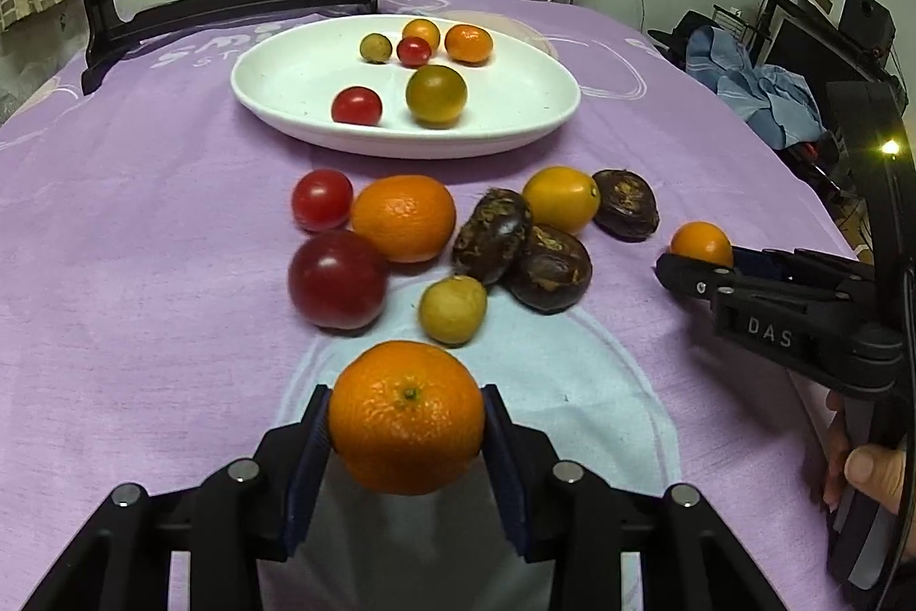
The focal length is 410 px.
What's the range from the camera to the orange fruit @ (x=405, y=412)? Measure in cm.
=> ~9.7 centimeters
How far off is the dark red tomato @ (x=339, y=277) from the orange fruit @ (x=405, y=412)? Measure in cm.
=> ~6.1 centimeters
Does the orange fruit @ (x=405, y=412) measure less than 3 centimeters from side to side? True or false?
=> false
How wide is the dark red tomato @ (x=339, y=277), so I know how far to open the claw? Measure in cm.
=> ~3.7 centimeters
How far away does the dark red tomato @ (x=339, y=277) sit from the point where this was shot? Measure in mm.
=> ~141 millimeters
